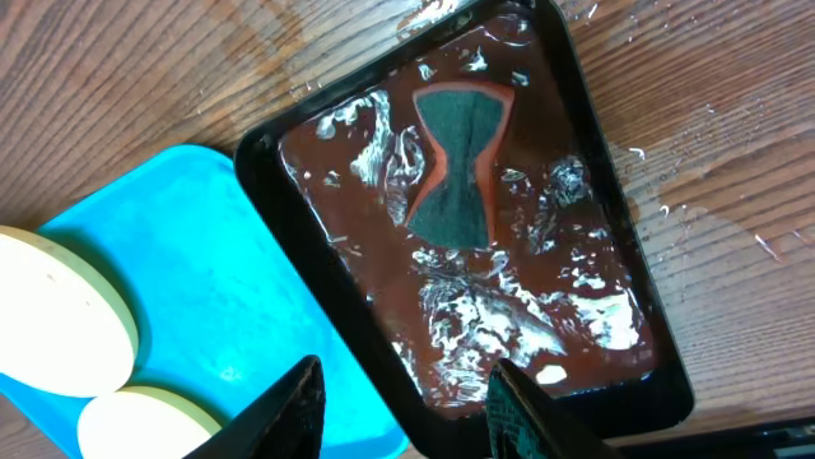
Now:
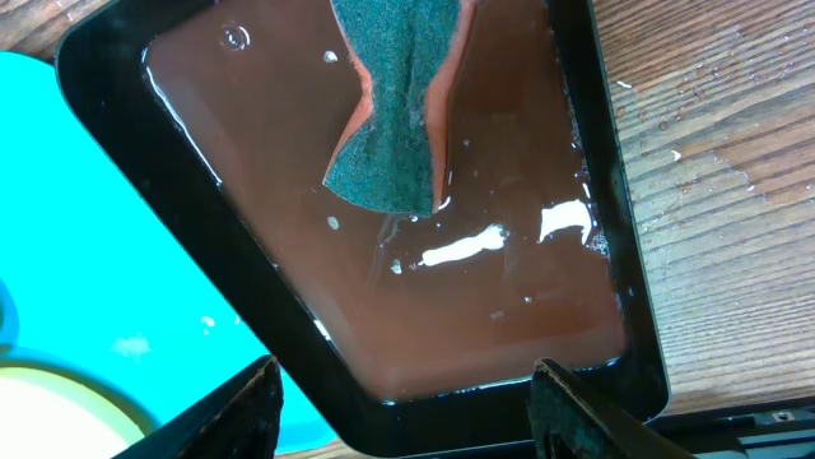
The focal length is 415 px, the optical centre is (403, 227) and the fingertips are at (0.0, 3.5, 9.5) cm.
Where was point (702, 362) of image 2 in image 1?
[730, 378]
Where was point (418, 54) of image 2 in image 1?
[474, 137]
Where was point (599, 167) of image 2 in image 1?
[612, 213]
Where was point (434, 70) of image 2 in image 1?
[484, 147]
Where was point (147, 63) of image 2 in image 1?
[279, 148]
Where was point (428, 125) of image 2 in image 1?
[479, 183]
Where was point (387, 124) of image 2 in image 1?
[456, 184]
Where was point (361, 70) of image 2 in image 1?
[437, 149]
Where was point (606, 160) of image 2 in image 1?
[620, 205]
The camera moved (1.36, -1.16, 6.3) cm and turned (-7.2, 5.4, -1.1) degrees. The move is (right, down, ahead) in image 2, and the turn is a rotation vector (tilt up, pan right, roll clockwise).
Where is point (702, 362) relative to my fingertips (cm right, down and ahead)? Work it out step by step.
In image 1: (730, 378)
Lens distortion: small
Corrected for the turn = (730, 378) rotated by (7.2, -5.4, 1.1) degrees = (659, 319)
Shift in x = 659 − 702 = -43 px
Pixels from centre = 659 − 403 = 256 px
Depth = (focal length × move right − pixels from centre × move ahead) ÷ shift = (415 × 1.36 − 256 × 6.3) ÷ (-43) = (564.4 − 1612.8) ÷ (-43) = -1048.4 ÷ (-43) = 24.4 cm
Right of the camera ≈ 17.8 cm
Down from the camera ≈ 8.0 cm
From the fingertips = (right, down, depth) − fingertips = (17.8, 8.0, 24.4) − (0.0, 3.5, 9.5) = (17.8, 4.5, 14.9) cm
Between the fingers? no
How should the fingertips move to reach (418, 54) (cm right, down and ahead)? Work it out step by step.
In image 1: (474, 137)
Lens distortion: small
Corrected for the turn = (474, 137) rotated by (7.2, -5.4, 1.1) degrees = (438, 83)
Shift in y = 83 − 54 = 29 px
Pixels from centre = 83 − 227 = -144 px
Depth = (focal length × move down − pixels from centre × move ahead) ÷ shift = (415 × (-1.16) − (-144) × 6.3) ÷ 29 = (-481.4 − (-907.2)) ÷ 29 = 425.8 ÷ 29 = 14.7 cm
Right of the camera = (x − centre x) × depth ÷ focal length = (418 − 403) × 14.7 ÷ 415 = 0.5 cm
Down from the camera = (y − centre y) × depth ÷ focal length = (54 − 227) × 14.7 ÷ 415 = -6.1 cm
From the fingertips = (right, down, depth) − fingertips = (0.5, -6.1, 14.7) − (0.0, 3.5, 9.5) = (0.5, -9.6, 5.2) cm
Between the fingers? no
